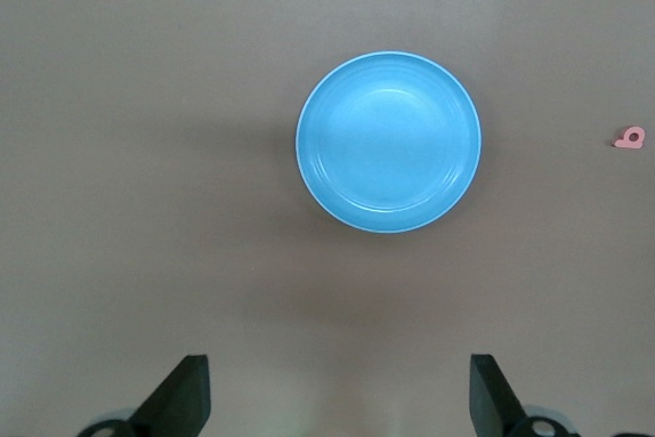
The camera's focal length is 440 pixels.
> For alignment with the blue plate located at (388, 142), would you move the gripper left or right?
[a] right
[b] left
[a]
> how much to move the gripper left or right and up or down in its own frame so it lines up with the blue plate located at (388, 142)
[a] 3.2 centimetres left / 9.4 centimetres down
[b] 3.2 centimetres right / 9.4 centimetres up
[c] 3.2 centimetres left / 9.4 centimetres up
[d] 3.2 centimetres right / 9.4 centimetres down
[b]
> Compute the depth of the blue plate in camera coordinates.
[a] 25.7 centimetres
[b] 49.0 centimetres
[b]
